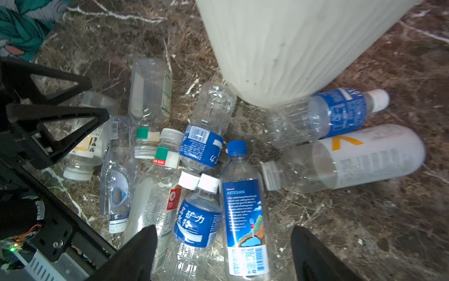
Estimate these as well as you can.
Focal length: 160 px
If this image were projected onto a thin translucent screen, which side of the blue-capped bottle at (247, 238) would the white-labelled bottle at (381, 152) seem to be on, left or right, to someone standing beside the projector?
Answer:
Right.
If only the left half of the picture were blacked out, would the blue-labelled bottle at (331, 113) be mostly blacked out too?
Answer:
No.
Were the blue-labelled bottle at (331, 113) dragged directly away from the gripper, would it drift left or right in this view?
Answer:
Right.
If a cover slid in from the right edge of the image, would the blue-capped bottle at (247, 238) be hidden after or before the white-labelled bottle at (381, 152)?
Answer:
After.
